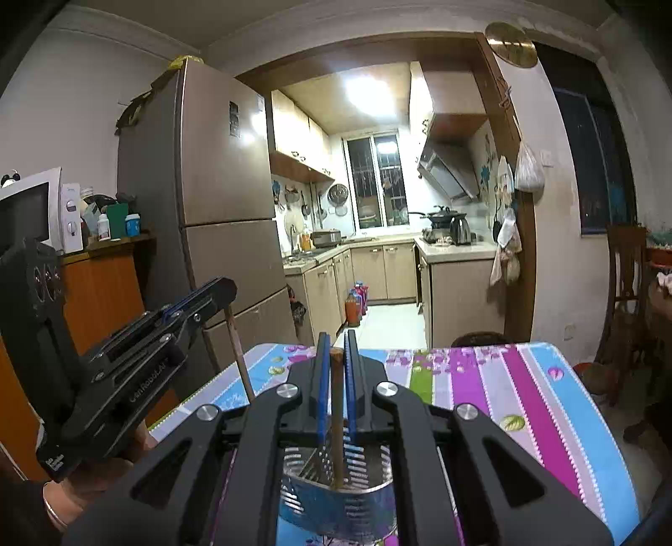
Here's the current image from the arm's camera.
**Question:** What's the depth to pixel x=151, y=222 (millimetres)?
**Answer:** Somewhere near 795 millimetres.

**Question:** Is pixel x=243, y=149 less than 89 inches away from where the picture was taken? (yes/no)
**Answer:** yes

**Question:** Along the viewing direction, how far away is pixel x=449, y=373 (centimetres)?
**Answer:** I'd say 44.9 centimetres.

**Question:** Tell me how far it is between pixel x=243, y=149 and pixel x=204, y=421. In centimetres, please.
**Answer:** I get 117.2 centimetres.

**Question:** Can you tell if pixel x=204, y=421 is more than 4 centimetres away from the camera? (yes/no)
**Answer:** yes

